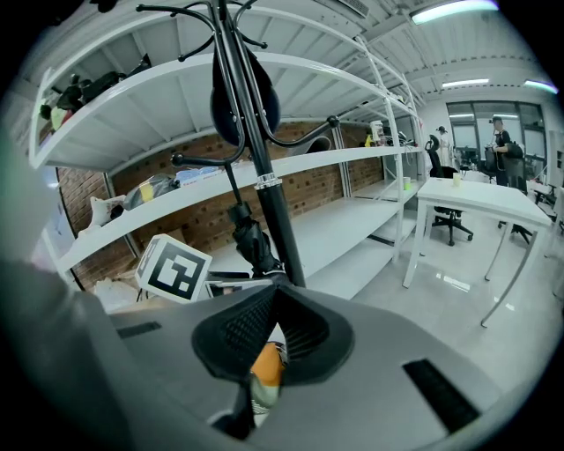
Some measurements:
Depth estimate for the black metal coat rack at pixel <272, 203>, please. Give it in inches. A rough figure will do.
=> 9 in
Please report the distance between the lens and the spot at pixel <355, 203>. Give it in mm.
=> 1132 mm
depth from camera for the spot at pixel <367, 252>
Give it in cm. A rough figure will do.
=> 109 cm
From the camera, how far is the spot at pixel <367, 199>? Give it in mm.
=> 1127 mm
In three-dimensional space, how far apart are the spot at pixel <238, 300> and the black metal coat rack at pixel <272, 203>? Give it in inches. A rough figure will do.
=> 7 in
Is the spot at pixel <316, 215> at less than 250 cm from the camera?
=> Yes
